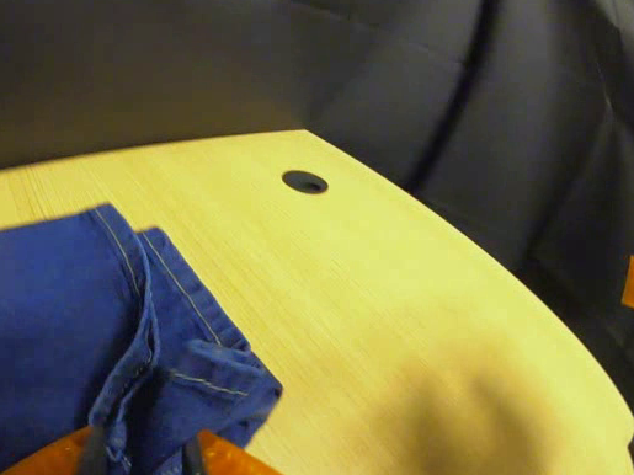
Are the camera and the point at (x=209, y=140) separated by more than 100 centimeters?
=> No
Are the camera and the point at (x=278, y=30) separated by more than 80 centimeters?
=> No
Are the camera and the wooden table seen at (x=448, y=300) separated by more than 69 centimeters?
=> No
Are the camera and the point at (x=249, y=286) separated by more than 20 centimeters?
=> Yes
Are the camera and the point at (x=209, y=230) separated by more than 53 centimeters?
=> No
